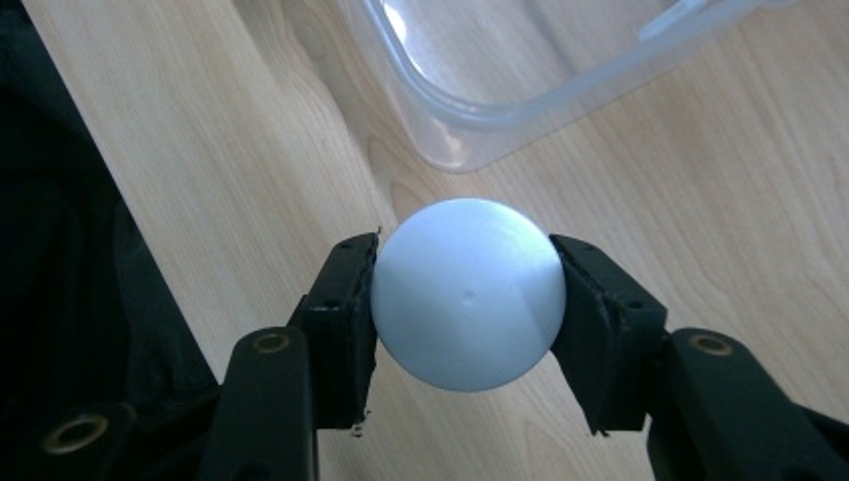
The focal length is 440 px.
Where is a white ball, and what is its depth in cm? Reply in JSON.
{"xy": [469, 281], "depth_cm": 8.5}
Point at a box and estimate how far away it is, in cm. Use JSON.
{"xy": [493, 69], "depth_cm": 24.8}
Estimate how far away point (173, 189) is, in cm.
23.8
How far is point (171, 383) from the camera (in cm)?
32.9
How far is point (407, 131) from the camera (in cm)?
24.4
